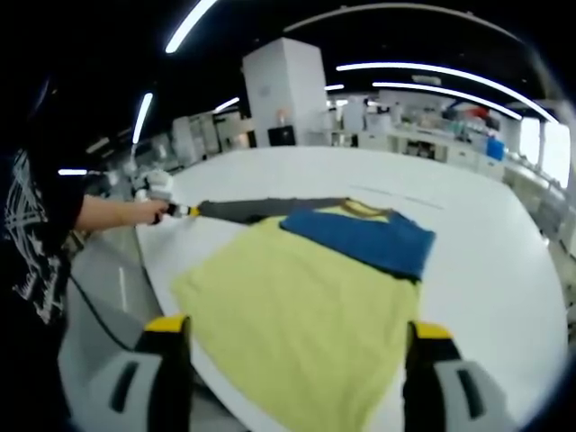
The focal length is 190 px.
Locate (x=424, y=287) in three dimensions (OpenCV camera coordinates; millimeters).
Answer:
(189, 77, 224)

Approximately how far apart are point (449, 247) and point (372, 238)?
0.544ft

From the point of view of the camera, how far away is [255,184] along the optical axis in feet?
2.252

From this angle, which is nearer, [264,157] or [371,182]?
[371,182]

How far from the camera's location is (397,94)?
14.837 feet

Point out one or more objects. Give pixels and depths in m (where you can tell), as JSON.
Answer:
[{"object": "blue cloth", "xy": [364, 239], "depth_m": 0.326}, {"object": "yellow cloth", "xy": [296, 305], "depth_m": 0.241}, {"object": "black printed shirt", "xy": [31, 244]}, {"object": "dark strip", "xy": [261, 210], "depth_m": 0.489}]

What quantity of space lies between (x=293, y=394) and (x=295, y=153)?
1170 mm

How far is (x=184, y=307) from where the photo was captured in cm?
25.5

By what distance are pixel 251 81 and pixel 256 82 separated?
113mm

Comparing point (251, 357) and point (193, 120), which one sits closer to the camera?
point (251, 357)

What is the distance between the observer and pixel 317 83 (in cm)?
250.8

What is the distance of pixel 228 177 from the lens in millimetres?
858

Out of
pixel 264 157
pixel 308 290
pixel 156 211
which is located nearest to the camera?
pixel 308 290

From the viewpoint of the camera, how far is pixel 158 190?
37.8 cm

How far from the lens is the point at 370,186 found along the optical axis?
53.7cm

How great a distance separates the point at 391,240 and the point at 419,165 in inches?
26.21

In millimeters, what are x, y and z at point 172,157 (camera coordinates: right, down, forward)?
(-3638, -2306, 4407)

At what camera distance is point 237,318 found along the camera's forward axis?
0.234 metres
